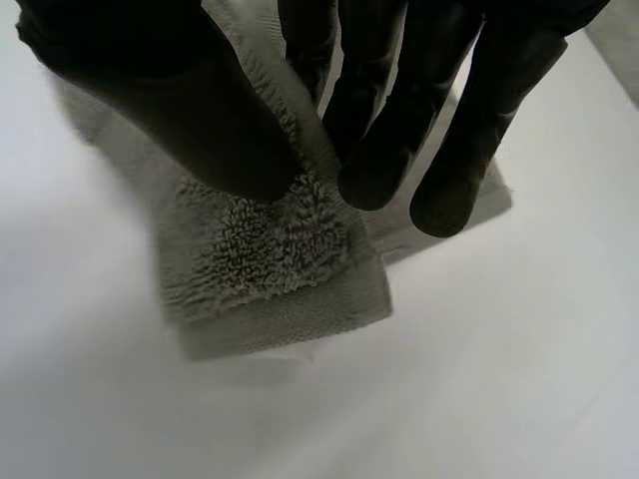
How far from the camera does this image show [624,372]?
323 millimetres

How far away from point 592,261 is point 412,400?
0.253m

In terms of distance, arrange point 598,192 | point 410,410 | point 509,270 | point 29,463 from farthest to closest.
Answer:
point 598,192 → point 509,270 → point 410,410 → point 29,463

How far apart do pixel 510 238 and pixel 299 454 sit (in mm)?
240

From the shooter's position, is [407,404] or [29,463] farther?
[407,404]

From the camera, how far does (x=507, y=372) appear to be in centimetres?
26.8

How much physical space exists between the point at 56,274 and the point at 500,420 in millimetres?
271

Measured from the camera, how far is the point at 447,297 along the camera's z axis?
10.58 inches

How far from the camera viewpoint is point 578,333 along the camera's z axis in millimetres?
314

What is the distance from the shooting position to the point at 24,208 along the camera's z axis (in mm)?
183

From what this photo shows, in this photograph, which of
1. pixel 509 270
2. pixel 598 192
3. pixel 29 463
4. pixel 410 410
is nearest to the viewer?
pixel 29 463

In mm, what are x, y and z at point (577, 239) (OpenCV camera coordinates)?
(248, 4, 370)

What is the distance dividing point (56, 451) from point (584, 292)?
0.387m

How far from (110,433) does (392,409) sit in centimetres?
14.6

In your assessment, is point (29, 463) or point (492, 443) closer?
point (29, 463)

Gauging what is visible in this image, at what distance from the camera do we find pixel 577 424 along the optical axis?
28.2cm

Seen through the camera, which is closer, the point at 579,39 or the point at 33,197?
the point at 33,197

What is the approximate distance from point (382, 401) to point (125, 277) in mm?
154

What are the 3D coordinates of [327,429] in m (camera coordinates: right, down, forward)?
(0.006, 0.102, 0.207)

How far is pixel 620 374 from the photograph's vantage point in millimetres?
320

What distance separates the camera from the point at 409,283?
261 mm

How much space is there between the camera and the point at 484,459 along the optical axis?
0.792 feet

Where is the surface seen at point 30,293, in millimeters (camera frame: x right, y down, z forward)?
(-129, 26, 176)
